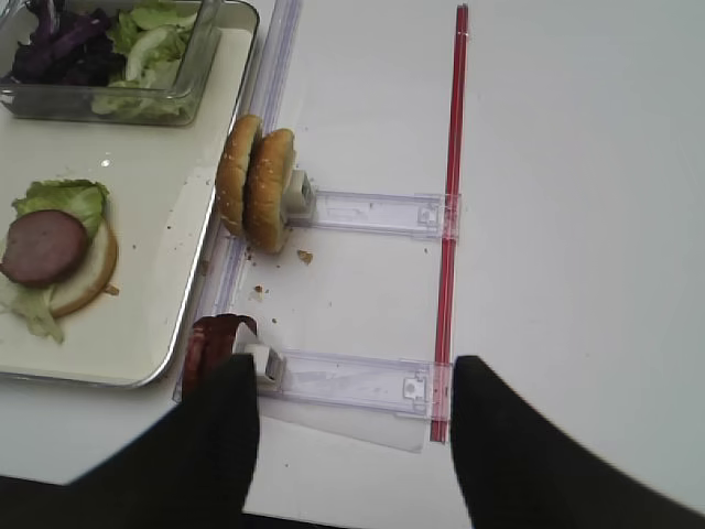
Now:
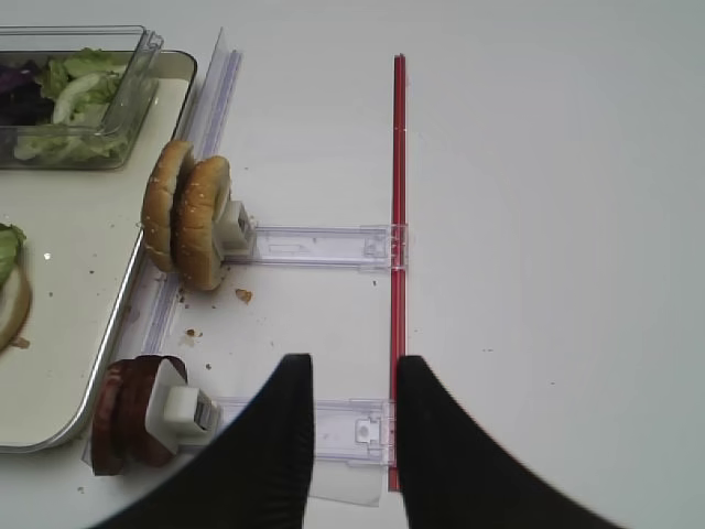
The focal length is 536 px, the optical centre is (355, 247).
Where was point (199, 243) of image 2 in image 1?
[269, 215]
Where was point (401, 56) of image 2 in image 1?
[464, 6]
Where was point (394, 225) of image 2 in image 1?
[448, 194]
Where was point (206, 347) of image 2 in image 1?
[272, 303]
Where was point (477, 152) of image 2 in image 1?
[535, 118]
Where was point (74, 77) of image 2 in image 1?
[142, 29]
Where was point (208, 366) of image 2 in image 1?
[274, 320]
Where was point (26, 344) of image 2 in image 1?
[116, 291]
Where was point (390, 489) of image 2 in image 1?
[432, 440]
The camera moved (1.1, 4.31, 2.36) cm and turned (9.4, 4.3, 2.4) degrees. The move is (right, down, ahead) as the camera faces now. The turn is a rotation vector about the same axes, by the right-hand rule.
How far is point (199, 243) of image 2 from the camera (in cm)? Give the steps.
In image 1: (269, 215)
Lens distortion: small
Without the rotation = (269, 215) rotated by (-9.4, -4.3, -2.4) degrees = (227, 308)
Parallax in y = 308 - 243 = 65 px
Pixels from centre = 308 - 247 = 61 px
Depth = (focal length · move down - pixels from centre · move ahead) / parallax = (536 · 4.31 - 61 · 2.36) / 65 = (2310.16 - 143.96) / 65 = 2166.2 / 65 = 33.3 cm
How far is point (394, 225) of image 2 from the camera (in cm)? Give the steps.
In image 1: (448, 194)
Lens distortion: small
Without the rotation = (448, 194) rotated by (-9.4, -4.3, -2.4) degrees = (406, 279)
Parallax in y = 279 - 225 = 54 px
Pixels from centre = 279 - 247 = 32 px
Depth = (focal length · move down - pixels from centre · move ahead) / parallax = (536 · 4.31 - 32 · 2.36) / 54 = (2310.16 - 75.52) / 54 = 2234.64 / 54 = 41.4 cm
